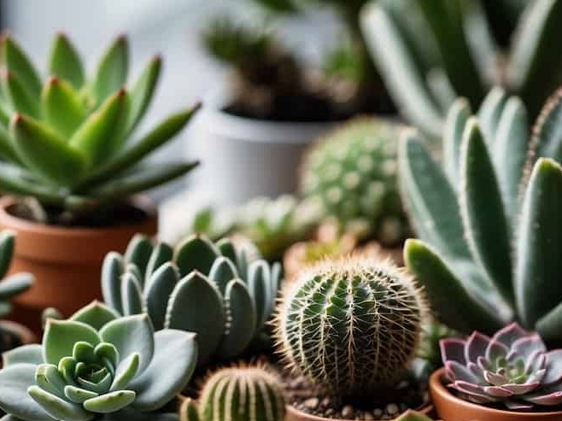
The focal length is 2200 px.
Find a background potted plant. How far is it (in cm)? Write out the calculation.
Location: (63, 160)
Opposite edges: (55, 39), (85, 302)
Size in the image = sqrt((85 - 55)**2 + (302 - 39)**2) = 265 px
Real size ~ 14.6 cm
Depth = focal length * real size / size in the image = 2200 * 14.6 / 265 = 121.2 cm
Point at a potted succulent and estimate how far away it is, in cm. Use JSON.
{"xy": [548, 230], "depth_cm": 110.5}
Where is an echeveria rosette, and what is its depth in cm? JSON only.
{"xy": [93, 388], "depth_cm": 102.9}
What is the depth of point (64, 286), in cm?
122.4
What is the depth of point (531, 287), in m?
1.12
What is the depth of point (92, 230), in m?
1.21
